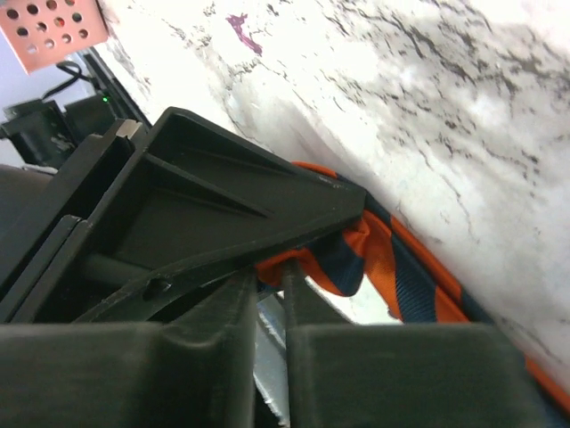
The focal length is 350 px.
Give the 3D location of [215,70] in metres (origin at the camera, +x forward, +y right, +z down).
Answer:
(0.195, -0.040, -0.081)

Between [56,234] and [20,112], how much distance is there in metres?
0.418

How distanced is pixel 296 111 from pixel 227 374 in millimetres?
114

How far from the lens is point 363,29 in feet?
0.336

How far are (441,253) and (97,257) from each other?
0.111 m

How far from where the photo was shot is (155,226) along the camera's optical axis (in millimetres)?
118

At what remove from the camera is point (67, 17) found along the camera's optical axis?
31.5cm

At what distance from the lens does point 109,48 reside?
0.380m

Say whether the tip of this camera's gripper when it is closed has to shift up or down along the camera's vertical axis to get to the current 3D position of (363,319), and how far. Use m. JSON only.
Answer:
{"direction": "down", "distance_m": 0.039}

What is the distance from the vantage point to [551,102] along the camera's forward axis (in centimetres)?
7.3

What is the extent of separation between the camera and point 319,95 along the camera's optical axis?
134 millimetres

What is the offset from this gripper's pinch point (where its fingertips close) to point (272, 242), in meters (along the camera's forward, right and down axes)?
(-0.033, 0.001, -0.011)

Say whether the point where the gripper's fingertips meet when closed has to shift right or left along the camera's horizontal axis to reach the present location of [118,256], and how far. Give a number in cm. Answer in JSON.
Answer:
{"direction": "left", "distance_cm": 4.8}

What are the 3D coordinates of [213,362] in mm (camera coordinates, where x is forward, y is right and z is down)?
(56, -12, 23)

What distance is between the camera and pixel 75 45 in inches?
13.15

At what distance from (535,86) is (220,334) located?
0.084 m

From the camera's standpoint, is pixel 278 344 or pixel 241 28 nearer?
pixel 241 28

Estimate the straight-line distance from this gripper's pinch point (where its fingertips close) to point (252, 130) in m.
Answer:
0.082

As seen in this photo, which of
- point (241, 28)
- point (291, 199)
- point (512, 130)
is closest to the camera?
point (512, 130)

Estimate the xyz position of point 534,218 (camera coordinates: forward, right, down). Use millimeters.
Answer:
(88, 63, 1)

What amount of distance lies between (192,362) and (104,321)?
0.061 metres

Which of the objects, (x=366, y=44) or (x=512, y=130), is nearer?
(x=512, y=130)

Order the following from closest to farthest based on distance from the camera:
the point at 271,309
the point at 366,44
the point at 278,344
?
1. the point at 366,44
2. the point at 271,309
3. the point at 278,344

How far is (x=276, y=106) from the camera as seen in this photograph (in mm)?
162

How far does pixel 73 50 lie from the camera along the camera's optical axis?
0.335m

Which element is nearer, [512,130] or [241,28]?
[512,130]
